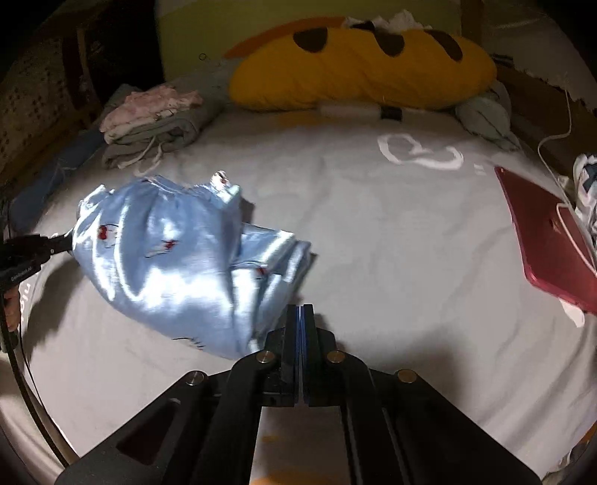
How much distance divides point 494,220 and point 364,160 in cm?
17.3

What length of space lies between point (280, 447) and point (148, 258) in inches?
5.43

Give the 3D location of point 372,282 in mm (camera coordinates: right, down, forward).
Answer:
(52, 22, 154)

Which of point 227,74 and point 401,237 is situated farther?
point 227,74

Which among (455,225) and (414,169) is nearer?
(455,225)

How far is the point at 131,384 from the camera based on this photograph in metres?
0.106

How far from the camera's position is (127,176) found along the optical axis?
0.347 metres

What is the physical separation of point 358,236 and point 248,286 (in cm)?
10.3

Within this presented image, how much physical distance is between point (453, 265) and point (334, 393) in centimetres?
14.1

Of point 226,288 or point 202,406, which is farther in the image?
point 226,288

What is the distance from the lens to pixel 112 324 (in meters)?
0.137

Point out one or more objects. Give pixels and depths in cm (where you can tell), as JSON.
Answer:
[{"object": "pants", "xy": [179, 257], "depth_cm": 12.2}, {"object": "red tablet", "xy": [549, 235]}]

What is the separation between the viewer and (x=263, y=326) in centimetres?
11.5

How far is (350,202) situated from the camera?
0.690ft

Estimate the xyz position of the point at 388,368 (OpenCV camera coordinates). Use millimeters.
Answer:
(53, 69, 116)

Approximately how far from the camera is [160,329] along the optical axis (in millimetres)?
115

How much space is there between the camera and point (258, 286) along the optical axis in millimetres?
119

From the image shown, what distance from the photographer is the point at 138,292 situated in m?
0.115
